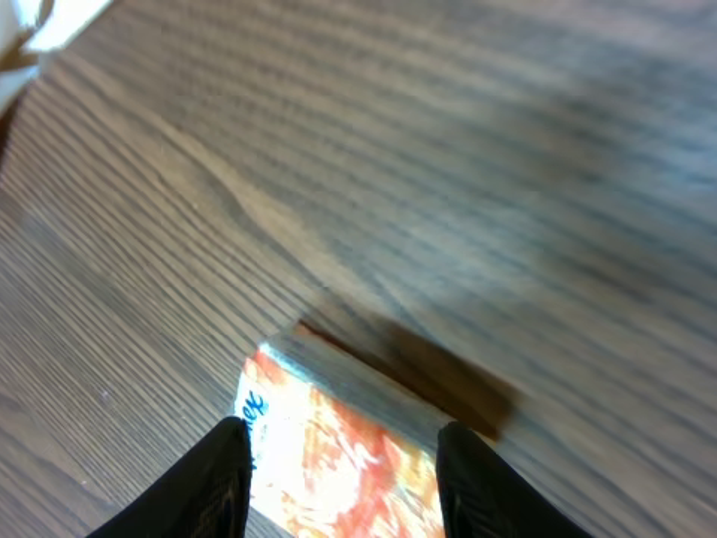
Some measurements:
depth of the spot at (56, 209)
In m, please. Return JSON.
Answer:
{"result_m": 0.203}
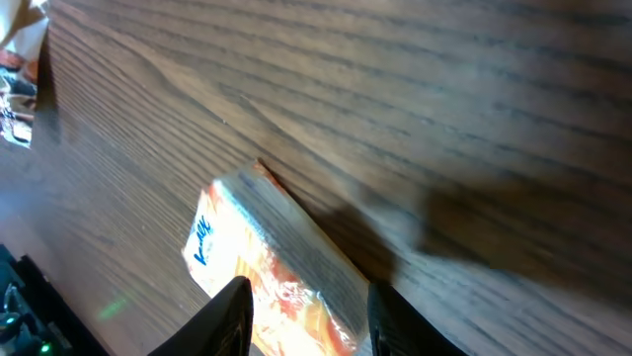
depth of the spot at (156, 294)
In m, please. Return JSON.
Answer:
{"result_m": 0.232}
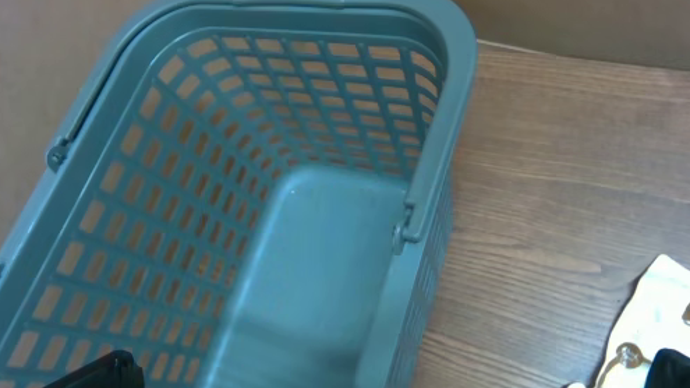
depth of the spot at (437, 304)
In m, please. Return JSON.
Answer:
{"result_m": 0.488}
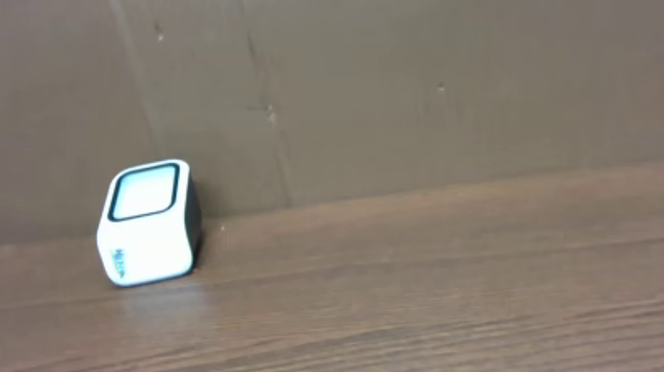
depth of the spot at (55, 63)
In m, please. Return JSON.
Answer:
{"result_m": 0.632}
